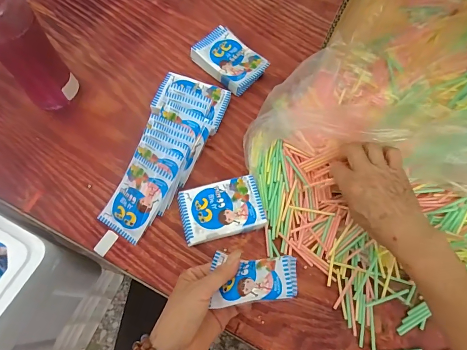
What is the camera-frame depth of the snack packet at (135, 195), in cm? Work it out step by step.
Edges: (157, 166), (117, 233)
Actual size across the line of sight ≈ 10.4 cm
Size in the image = √((157 − 117)² + (233 − 166)²) = 78 px
Focal length ≈ 320 px
Depth = focal length × actual size ÷ size in the image = 320 × 10.4 ÷ 78 = 42.7 cm
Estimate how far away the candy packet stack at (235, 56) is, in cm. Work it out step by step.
Edges: (202, 38), (255, 81)
Actual size across the line of sight ≈ 11.1 cm
Size in the image = √((255 − 202)² + (81 − 38)²) = 68 px
Depth = focal length × actual size ÷ size in the image = 320 × 11.1 ÷ 68 = 52.2 cm
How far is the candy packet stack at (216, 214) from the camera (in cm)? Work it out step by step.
Edges: (181, 219), (261, 199)
Actual size across the line of sight ≈ 11.2 cm
Size in the image = √((261 − 181)² + (219 − 199)²) = 82 px
Depth = focal length × actual size ÷ size in the image = 320 × 11.2 ÷ 82 = 43.7 cm
